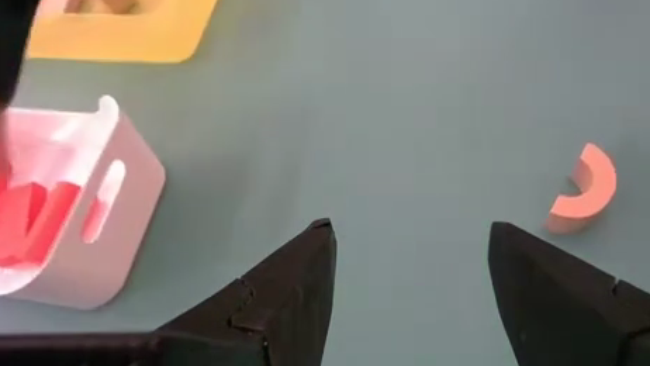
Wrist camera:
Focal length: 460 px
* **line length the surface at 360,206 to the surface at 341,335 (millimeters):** 92
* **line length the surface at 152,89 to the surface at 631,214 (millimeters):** 412
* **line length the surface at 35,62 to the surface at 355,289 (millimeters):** 407
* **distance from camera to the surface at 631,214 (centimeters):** 29.6
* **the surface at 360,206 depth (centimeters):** 34.1
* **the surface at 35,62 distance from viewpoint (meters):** 0.486
